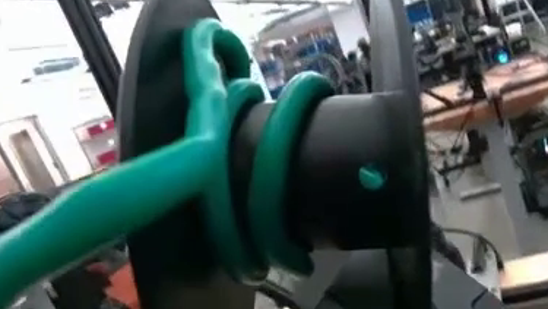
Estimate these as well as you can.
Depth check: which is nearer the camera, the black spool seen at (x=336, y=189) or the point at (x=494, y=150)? Between the black spool seen at (x=336, y=189) and the point at (x=494, y=150), the one that comes first in depth is the black spool seen at (x=336, y=189).
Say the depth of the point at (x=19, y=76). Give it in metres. The range from the camera to the point at (x=19, y=76) is 4.79 m.
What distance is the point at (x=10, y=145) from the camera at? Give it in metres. In camera coordinates, the point at (x=10, y=145) has a depth of 4.57 m.
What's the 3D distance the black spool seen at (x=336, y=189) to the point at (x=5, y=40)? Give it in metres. Going straight from the black spool seen at (x=336, y=189) to the point at (x=5, y=40) covers 5.31 m.
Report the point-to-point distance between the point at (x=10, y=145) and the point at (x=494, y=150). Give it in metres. The 3D distance between the point at (x=10, y=145) and the point at (x=494, y=150) comes to 4.14 m.
